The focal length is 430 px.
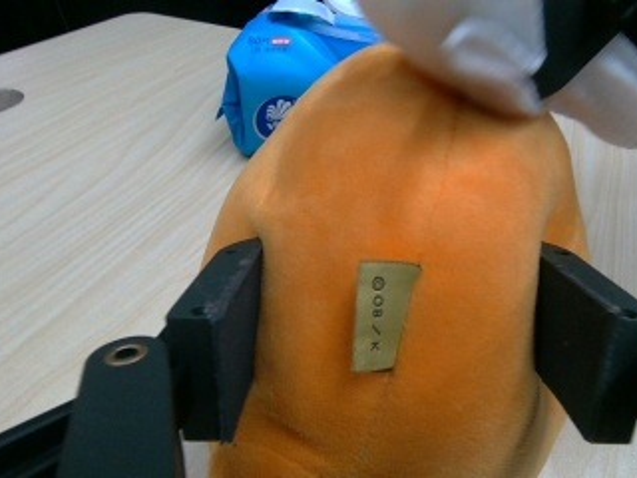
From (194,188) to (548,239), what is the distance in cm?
22.8

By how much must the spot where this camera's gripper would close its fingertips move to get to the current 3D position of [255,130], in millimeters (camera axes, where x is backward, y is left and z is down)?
(-168, 58, -77)

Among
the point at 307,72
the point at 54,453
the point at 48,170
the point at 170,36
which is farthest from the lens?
the point at 170,36

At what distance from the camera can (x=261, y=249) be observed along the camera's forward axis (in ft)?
0.294

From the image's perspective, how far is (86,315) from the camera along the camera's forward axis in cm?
20.6

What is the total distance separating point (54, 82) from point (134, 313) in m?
0.294

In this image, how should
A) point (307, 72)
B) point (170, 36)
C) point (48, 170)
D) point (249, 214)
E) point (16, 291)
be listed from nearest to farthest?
point (249, 214) < point (16, 291) < point (307, 72) < point (48, 170) < point (170, 36)

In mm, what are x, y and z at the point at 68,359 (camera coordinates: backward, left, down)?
(-189, 104, 51)

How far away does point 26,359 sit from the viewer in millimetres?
190

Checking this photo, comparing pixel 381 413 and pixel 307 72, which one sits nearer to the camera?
pixel 381 413

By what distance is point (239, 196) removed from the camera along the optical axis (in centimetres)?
9.9

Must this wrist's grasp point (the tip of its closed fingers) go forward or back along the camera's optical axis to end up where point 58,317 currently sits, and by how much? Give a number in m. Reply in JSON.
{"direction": "forward", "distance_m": 0.093}

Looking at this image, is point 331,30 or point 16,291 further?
point 331,30

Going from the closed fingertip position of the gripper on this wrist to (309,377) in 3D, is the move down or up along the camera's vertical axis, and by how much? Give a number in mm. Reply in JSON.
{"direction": "down", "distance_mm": 18}

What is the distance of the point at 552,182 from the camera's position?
85 millimetres

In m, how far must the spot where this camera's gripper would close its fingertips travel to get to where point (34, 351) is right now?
0.165

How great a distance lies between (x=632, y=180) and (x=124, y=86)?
409 millimetres

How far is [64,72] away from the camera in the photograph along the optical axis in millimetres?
412

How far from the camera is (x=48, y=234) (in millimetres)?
247

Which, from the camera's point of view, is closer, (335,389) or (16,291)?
(335,389)

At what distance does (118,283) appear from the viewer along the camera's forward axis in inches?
8.64

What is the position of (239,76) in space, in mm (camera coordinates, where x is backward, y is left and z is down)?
(-263, 46, -97)

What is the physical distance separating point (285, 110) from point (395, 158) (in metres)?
0.206

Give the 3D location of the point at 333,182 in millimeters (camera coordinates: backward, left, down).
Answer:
(-82, -3, -11)

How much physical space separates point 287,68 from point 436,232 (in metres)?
0.216

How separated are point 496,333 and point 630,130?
0.225 ft

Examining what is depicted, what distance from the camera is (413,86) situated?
8.2 cm
